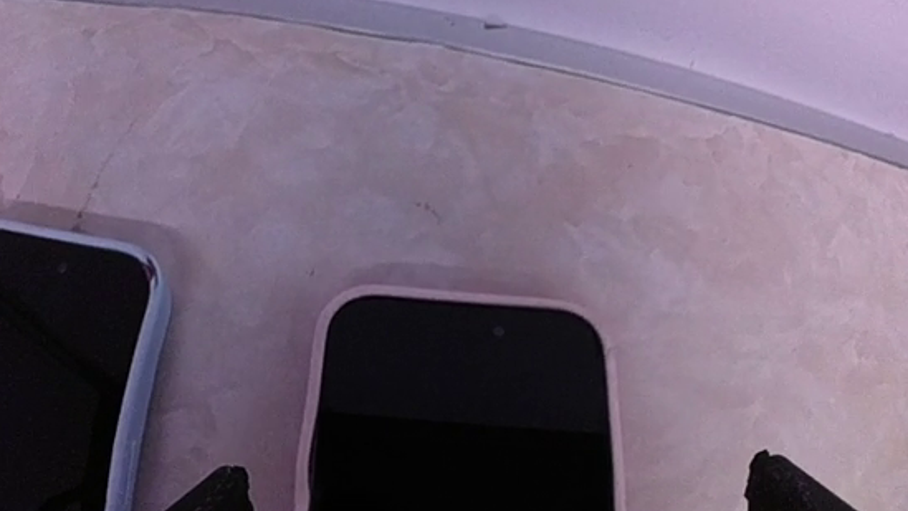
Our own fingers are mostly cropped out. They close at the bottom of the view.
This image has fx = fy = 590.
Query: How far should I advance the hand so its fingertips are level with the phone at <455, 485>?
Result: Approx. 0.7 inches.
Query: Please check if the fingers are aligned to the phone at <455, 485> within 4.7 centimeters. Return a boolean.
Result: true
